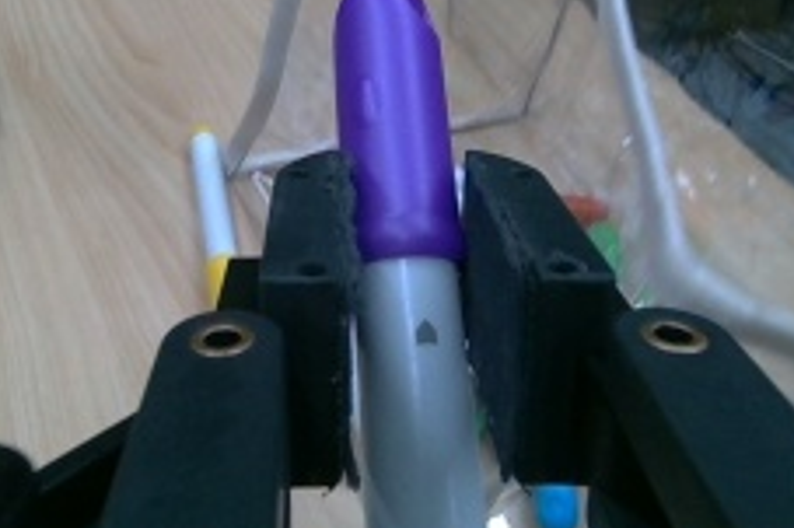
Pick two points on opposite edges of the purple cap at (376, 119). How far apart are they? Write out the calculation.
Real size ≈ 1.8 cm
Edges: (336, 124), (444, 113)
Apparent size = √((444 - 336)² + (124 - 113)²) = 109 px
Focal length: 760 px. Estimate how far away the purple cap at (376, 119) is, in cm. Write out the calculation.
Depth = focal length × real size / apparent size = 760 × 1.8 / 109 = 12.6 cm
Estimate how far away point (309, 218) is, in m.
0.088
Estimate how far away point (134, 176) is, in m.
0.389
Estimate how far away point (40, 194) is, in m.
0.369
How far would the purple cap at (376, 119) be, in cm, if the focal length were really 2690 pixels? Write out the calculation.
Depth = focal length × real size / apparent size = 2690 × 1.8 / 109 = 44.4 cm
